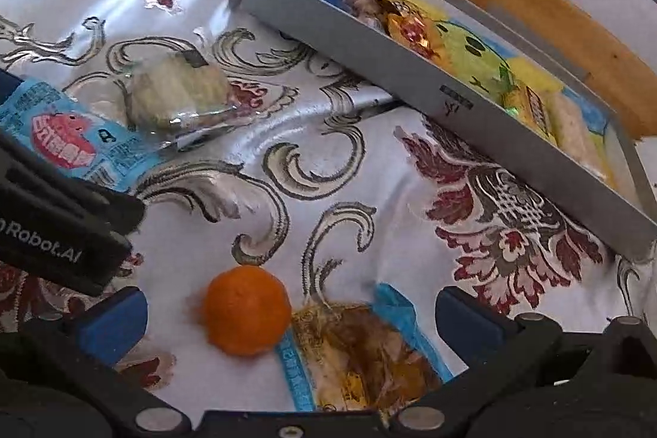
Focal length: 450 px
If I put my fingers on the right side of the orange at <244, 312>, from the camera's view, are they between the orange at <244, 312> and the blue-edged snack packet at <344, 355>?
Yes
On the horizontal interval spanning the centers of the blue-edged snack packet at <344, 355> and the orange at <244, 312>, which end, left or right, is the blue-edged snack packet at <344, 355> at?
Right
